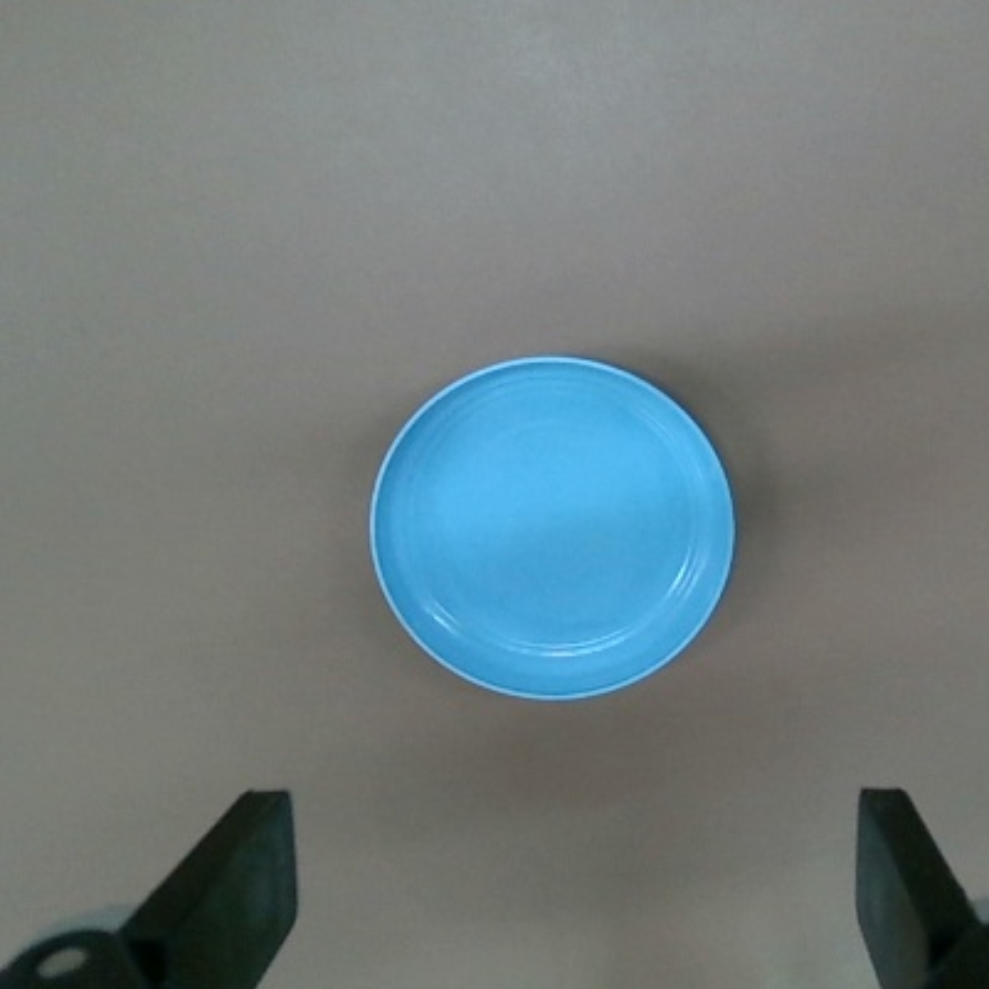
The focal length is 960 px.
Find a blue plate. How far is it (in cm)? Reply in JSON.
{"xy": [551, 519], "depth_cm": 53.9}
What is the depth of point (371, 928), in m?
0.61
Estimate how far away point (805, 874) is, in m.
0.61
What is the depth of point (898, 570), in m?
0.56
